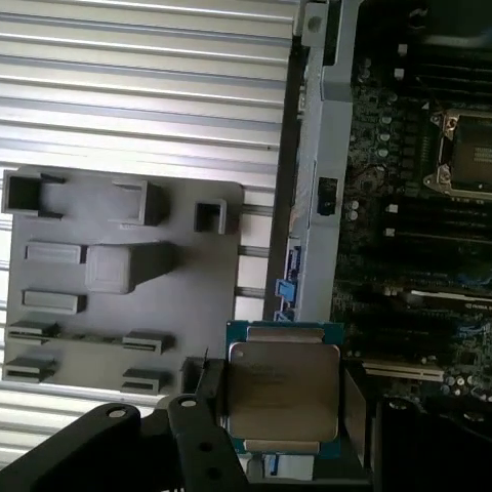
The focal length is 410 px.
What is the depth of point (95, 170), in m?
0.386
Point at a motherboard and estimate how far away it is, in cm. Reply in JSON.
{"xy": [443, 148], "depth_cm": 35.4}
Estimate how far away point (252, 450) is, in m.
0.157
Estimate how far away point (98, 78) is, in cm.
38.4
